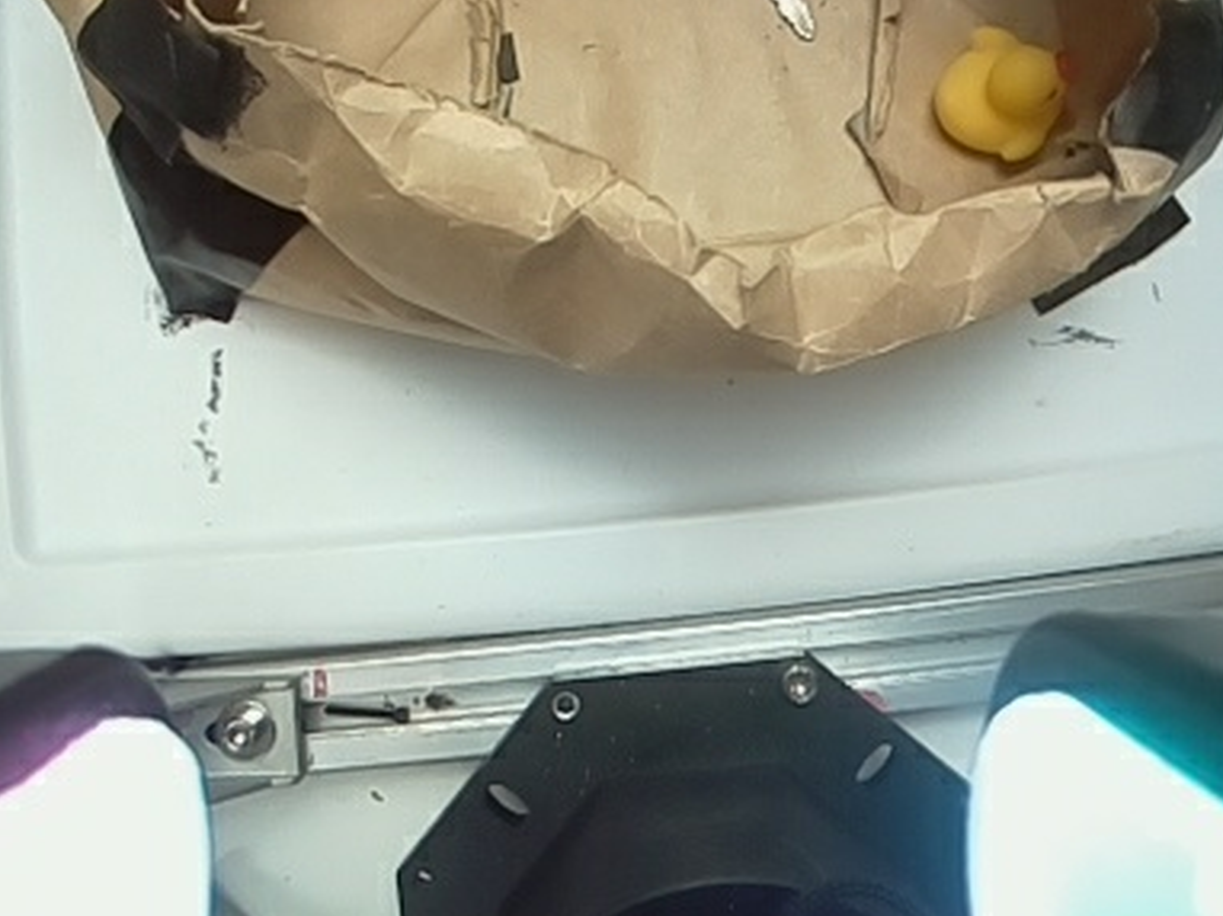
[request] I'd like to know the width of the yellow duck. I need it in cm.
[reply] 3.3
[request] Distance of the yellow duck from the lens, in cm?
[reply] 28.7
